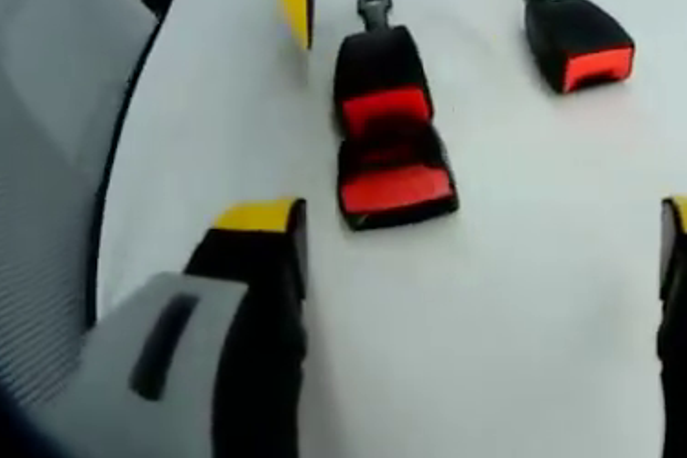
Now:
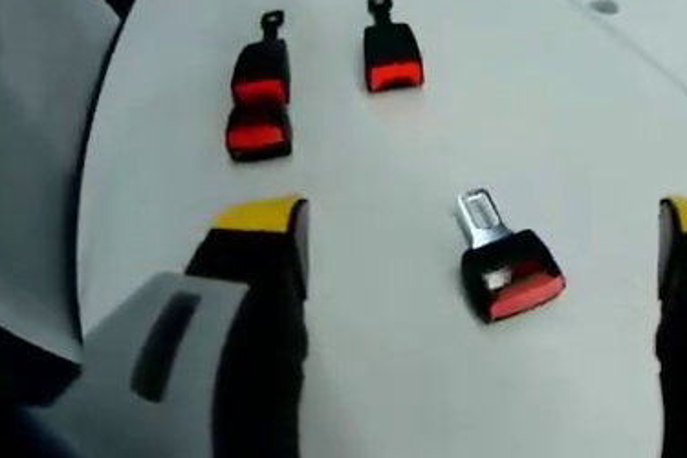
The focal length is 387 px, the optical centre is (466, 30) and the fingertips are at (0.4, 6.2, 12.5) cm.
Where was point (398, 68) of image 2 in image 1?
[602, 57]
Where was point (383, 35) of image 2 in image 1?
[567, 15]
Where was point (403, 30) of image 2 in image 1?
[587, 6]
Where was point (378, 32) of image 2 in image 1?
[547, 6]
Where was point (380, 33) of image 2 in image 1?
[558, 13]
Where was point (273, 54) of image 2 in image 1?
[394, 45]
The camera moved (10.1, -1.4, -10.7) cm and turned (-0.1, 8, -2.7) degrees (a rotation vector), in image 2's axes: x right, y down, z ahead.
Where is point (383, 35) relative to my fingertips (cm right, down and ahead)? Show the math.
Match in image 1: (567, 15)
Lens distortion: small
With the camera's turn undone = (567, 15) rotated by (0.1, -8, 2.7) degrees = (512, 18)
Parallax in x = 512 - 383 = 129 px
Pixels from centre = 512 - 466 = 46 px
Depth = (focal length * move right - pixels from centre * move ahead) / parallax = (387 * 10.1 - 46 * (-10.7)) / 129 = (3908.7 - (-492.2)) / 129 = 4400.9 / 129 = 34.1 cm
Right of the camera = (x - centre x) * depth / focal length = (383 - 466) * 34.1 / 387 = -7.3 cm
Down from the camera = (y - centre y) * depth / focal length = (35 - 30) * 34.1 / 387 = 0.4 cm
From the fingertips = (right, down, depth) - fingertips = (-7.3, 0.4, 34.1) - (0.4, 6.2, 12.5) = (-7.7, -5.8, 21.6) cm
Between the fingers? no
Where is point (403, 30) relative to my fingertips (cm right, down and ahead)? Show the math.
Match in image 1: (587, 6)
Lens distortion: small
With the camera's turn undone = (587, 6) rotated by (0.1, -8, 2.7) degrees = (531, 10)
Parallax in x = 531 - 403 = 128 px
Pixels from centre = 531 - 466 = 65 px
Depth = (focal length * move right - pixels from centre * move ahead) / parallax = (387 * 10.1 - 65 * (-10.7)) / 128 = (3908.7 - (-695.5)) / 128 = 4604.2 / 128 = 36.0 cm
Right of the camera = (x - centre x) * depth / focal length = (403 - 466) * 36.0 / 387 = -5.9 cm
Down from the camera = (y - centre y) * depth / focal length = (30 - 30) * 36.0 / 387 = 0.0 cm
From the fingertips = (right, down, depth) - fingertips = (-5.9, 0.0, 36.0) - (0.4, 6.2, 12.5) = (-6.3, -6.2, 23.5) cm
Between the fingers? no
